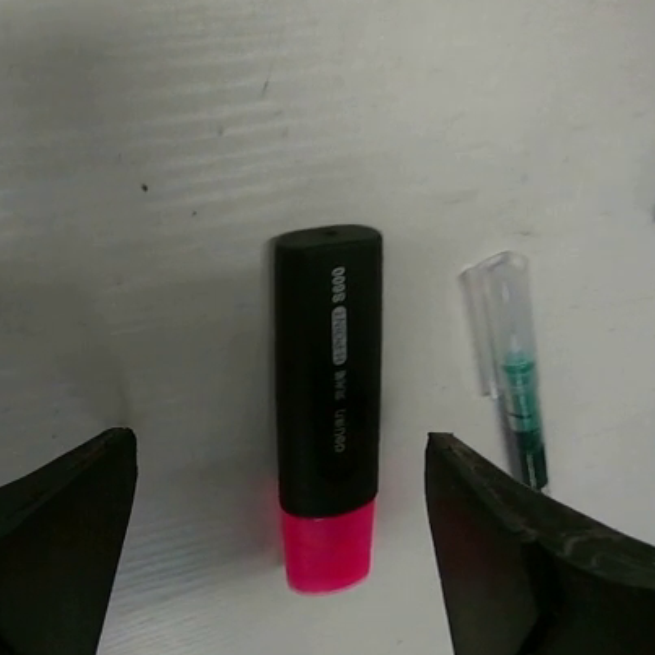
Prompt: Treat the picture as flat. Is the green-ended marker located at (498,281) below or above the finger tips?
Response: The green-ended marker located at (498,281) appears above the finger tips in the picture.

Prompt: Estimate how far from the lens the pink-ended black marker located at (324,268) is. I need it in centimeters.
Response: Around 13.3 cm.

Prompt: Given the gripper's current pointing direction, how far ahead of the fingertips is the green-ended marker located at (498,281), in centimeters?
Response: Around 3.7 cm forward.

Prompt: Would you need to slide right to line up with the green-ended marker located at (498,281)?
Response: yes

